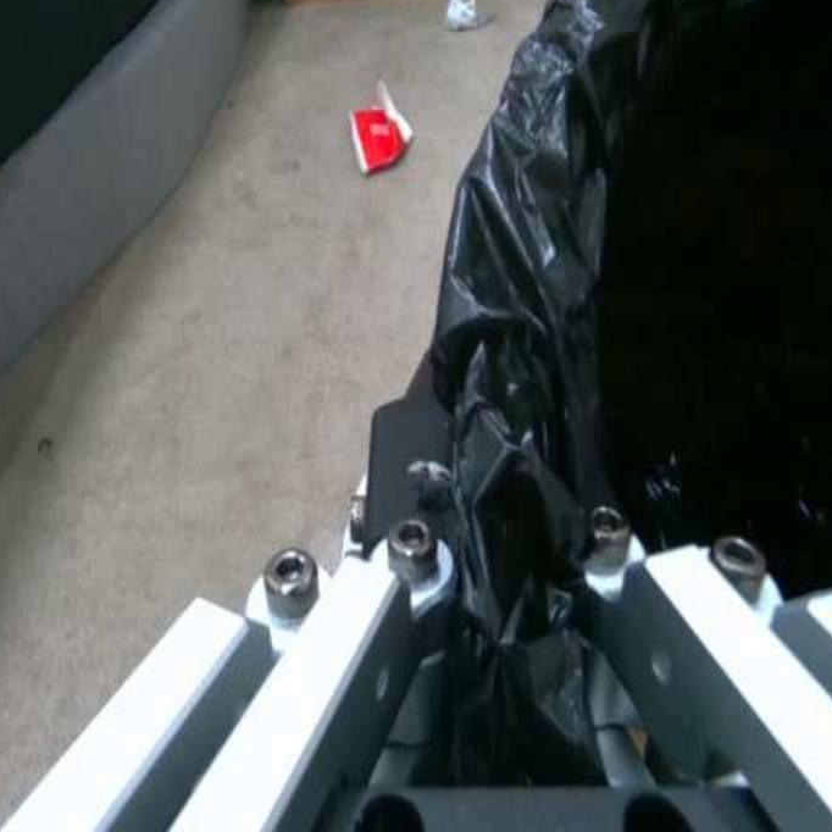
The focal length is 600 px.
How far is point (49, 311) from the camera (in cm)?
78.9
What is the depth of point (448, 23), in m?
1.257
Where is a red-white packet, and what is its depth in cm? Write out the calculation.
Location: (383, 134)
Opposite edges: (354, 143), (400, 114)
Apparent size = √((400 − 354)² + (143 − 114)²) = 54 px
Real size ≈ 8.8 cm
Depth = focal length × real size / apparent size = 600 × 8.8 / 54 = 97.8 cm
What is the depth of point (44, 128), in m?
0.703
